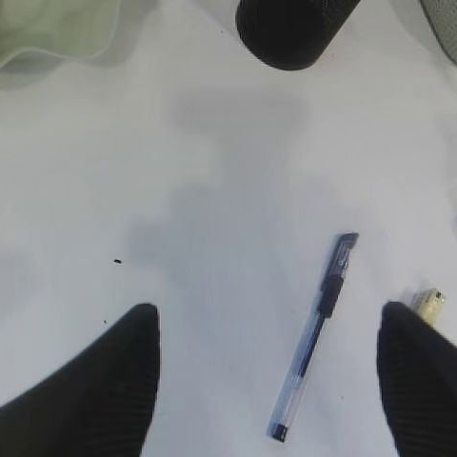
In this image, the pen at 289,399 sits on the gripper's right.
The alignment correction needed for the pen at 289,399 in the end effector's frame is 1.5 centimetres to the right and 14.4 centimetres down.
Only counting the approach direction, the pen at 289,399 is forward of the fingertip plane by 13.4 centimetres.
